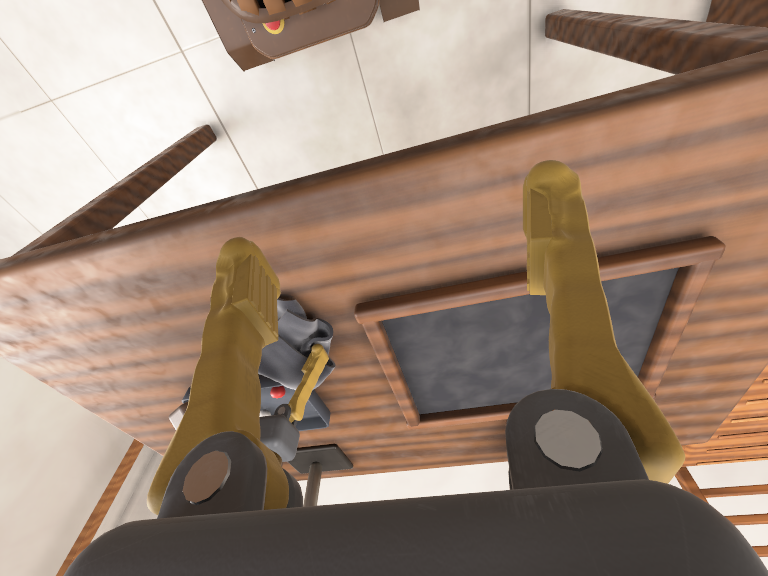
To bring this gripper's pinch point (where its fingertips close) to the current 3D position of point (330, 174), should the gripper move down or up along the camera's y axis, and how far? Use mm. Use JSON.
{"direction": "up", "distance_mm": 92}

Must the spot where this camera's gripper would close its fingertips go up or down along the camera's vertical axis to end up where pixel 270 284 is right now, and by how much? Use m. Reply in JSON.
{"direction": "down", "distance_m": 0.021}

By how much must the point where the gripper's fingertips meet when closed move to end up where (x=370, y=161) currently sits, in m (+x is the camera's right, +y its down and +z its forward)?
(-0.015, -0.104, 0.203)

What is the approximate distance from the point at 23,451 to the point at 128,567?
255.7cm

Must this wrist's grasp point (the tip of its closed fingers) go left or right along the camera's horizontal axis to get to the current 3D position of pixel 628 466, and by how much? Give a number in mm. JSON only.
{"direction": "right", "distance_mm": 33}

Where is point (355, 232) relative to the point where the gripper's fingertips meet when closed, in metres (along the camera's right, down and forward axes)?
(-0.032, -0.037, 0.223)

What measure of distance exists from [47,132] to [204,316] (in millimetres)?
1142

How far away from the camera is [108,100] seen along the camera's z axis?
0.991m

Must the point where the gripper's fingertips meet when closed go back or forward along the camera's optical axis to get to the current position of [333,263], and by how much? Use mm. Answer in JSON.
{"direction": "forward", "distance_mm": 250}

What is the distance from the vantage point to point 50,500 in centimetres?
176.7

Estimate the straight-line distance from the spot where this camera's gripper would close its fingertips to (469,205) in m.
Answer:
0.225

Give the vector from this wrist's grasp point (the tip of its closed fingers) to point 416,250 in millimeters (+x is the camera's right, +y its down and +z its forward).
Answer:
(34, -19, 237)

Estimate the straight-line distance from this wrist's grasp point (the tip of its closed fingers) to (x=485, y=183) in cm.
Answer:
22.2

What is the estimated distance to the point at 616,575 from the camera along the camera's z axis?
3.2 cm

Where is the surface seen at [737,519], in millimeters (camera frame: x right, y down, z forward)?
(980, 642, 936)

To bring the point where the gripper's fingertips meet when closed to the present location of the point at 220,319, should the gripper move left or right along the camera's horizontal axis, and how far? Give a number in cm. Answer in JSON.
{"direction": "left", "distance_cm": 5.2}

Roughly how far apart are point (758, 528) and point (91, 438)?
3.287 meters

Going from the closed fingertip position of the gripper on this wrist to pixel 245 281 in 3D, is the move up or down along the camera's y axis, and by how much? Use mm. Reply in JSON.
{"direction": "down", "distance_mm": 20}

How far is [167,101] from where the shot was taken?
3.250 feet

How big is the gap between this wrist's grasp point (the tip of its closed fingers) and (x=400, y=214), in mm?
215
